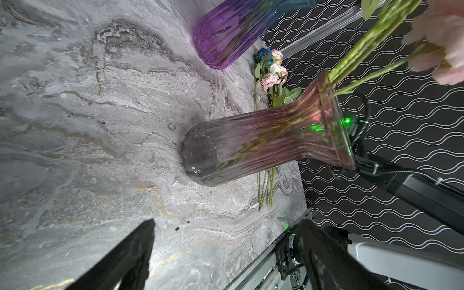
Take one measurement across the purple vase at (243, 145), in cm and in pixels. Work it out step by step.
True size ~ 20.1 cm
Edges: (183, 161), (343, 119)
Size in pixels = sqrt((343 - 183)**2 + (161 - 119)**2) = 165 px
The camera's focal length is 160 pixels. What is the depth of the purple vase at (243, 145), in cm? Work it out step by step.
Distance = focal length * true size / size in pixels = 160 * 20.1 / 165 = 19.5 cm
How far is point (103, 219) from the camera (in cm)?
16.7
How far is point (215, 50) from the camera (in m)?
0.34
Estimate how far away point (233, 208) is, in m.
0.32
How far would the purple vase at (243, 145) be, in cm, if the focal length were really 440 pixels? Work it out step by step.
Distance = focal length * true size / size in pixels = 440 * 20.1 / 165 = 53.6 cm
